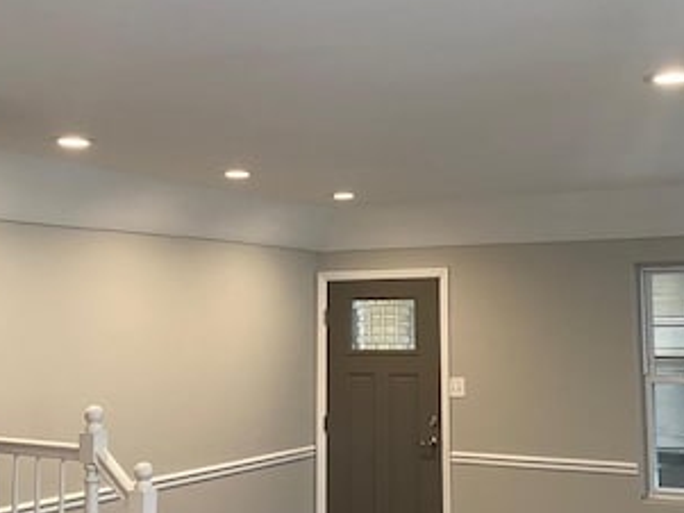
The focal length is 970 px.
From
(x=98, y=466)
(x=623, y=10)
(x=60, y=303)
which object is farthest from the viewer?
(x=60, y=303)

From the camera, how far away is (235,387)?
6.10 m

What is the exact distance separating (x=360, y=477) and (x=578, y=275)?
207 cm

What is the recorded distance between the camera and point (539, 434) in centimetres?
612

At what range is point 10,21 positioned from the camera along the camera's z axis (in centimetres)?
255

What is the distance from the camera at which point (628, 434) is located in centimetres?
583

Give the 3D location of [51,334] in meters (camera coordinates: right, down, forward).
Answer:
(-1.41, 0.38, 4.84)

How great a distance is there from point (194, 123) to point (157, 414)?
87.1 inches

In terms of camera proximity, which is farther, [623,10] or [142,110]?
[142,110]

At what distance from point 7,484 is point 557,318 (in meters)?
3.32

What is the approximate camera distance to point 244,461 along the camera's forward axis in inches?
241

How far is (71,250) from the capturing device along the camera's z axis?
196 inches

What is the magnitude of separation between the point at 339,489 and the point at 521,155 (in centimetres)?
318

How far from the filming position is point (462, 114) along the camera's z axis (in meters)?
3.63

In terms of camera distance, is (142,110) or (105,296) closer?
(142,110)

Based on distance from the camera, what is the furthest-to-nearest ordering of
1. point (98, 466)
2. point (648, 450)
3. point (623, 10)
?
point (648, 450) → point (98, 466) → point (623, 10)

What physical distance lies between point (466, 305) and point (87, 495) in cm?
344

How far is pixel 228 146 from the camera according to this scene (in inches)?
168

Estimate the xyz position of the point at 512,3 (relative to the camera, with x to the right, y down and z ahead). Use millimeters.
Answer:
(418, -621, 2342)

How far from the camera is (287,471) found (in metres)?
6.54

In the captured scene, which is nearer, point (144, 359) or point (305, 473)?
point (144, 359)

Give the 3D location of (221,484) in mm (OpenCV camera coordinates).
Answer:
(-711, 1360, 5906)

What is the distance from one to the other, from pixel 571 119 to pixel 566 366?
268cm
